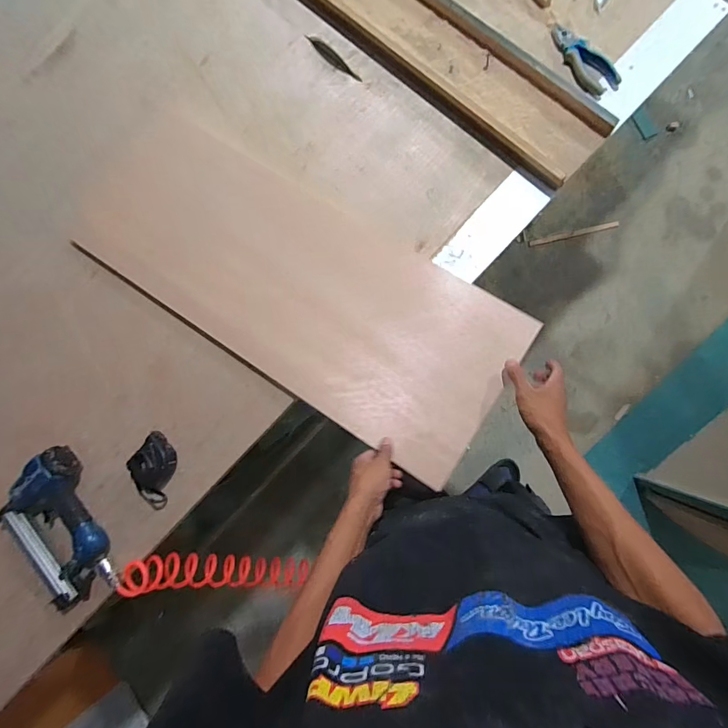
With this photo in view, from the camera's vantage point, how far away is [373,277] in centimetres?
71.2

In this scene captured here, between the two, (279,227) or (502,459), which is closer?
(279,227)

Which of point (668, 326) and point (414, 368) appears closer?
point (414, 368)

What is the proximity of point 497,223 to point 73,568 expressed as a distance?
36.83 inches

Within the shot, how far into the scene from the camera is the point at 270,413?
2.389 ft

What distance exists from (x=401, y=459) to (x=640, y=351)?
113.5cm

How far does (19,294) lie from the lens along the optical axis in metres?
0.83

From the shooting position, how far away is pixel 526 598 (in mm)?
330

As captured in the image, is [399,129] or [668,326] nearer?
[399,129]

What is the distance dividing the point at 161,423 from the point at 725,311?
1696 millimetres

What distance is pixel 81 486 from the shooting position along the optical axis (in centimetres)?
77.2

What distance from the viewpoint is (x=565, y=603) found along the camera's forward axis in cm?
31.7

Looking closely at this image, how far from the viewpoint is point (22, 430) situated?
850mm

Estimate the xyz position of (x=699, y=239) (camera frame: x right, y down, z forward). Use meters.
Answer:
(1.189, -0.441, 1.354)

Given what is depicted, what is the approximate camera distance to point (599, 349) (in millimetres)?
1361

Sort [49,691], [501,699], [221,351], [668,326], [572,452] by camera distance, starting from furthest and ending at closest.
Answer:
1. [49,691]
2. [668,326]
3. [221,351]
4. [572,452]
5. [501,699]

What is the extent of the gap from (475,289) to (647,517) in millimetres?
1130

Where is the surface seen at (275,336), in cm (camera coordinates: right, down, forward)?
(-15.3, -5.0, 73.5)

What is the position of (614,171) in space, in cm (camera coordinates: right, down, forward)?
(90.6, -69.6, 139.3)

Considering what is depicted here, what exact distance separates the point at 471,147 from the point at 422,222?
16.5 centimetres

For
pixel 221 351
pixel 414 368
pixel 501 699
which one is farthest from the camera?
pixel 221 351

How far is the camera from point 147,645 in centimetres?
158.5

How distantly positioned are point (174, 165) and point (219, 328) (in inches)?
13.35
